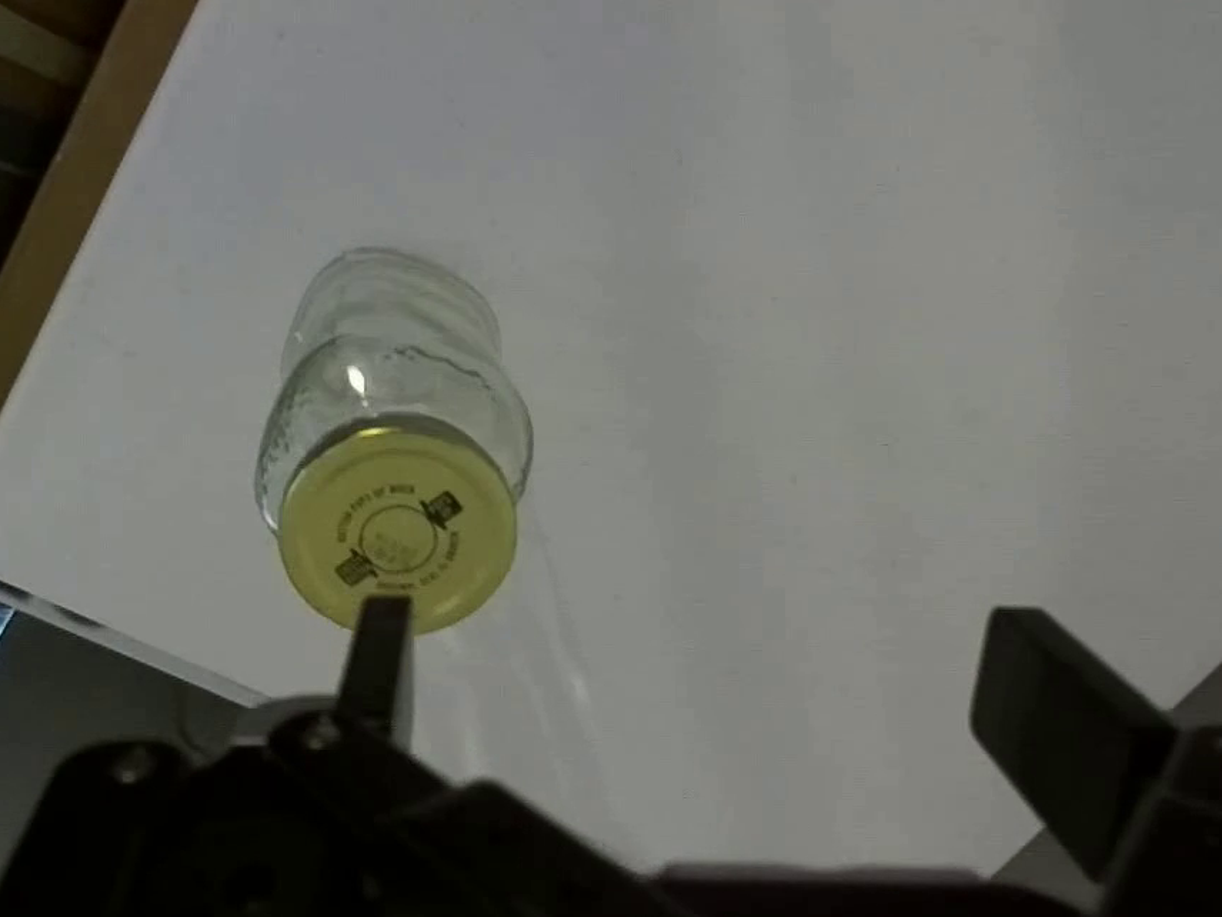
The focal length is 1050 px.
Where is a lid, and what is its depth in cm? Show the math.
Pixel: (400, 509)
Edge pixels: (278, 515), (516, 533)
Size in pixels = √((516 - 278)² + (533 - 515)²) = 239 px
Physical size ≈ 6.4 cm
Distance from the camera = focal length × physical size / size in pixels = 1050 × 6.4 / 239 = 28.1 cm
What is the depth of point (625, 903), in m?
0.083
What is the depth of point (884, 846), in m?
0.613
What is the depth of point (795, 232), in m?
0.441
